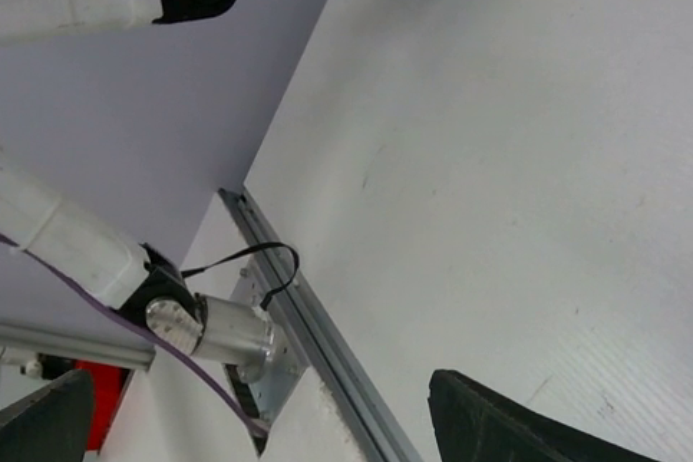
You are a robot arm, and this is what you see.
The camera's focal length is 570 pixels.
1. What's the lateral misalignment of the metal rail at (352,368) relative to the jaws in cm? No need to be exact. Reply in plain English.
From here, 8 cm right.
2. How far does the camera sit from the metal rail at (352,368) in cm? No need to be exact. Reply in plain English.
It's about 47 cm away.
